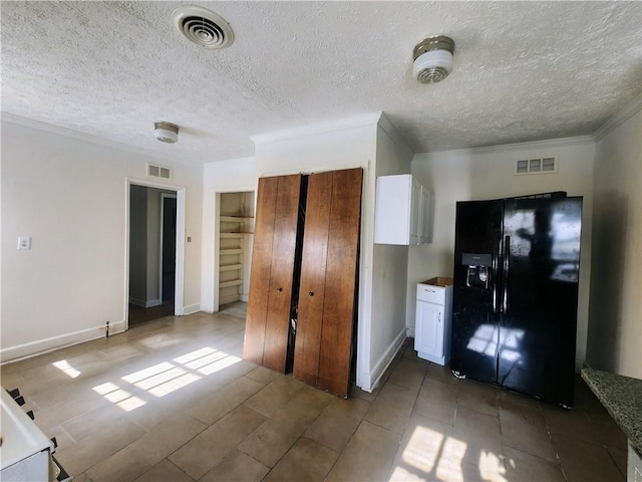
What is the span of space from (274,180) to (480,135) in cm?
229

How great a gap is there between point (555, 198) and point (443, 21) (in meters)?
1.87

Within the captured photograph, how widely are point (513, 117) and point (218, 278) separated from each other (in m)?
4.54

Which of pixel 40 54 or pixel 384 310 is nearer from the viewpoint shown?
pixel 40 54

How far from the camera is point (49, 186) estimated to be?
3018 millimetres

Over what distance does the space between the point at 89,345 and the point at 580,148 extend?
240 inches

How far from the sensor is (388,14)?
4.34ft

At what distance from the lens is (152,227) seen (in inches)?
196

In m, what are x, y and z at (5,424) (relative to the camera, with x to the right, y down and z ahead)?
(-0.89, 0.52, 0.77)

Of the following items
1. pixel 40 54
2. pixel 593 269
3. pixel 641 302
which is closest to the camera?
pixel 40 54

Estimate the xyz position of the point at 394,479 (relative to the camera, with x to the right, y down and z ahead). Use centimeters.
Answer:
(45, 145, 164)

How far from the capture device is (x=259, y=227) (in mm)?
3064

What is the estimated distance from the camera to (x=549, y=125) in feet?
8.54

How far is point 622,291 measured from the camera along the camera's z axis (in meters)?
2.32

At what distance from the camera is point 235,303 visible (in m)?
5.30

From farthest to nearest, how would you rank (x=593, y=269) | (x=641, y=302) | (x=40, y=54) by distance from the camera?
1. (x=593, y=269)
2. (x=641, y=302)
3. (x=40, y=54)

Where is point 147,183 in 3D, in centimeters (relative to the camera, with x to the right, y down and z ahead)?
(-251, -84, 393)

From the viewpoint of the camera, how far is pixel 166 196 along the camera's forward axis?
16.7ft

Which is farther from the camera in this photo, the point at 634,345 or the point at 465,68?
the point at 634,345

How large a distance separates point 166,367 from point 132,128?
2593 mm

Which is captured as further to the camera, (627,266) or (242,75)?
(627,266)

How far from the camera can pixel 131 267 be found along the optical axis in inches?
206

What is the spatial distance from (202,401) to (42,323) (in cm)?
227
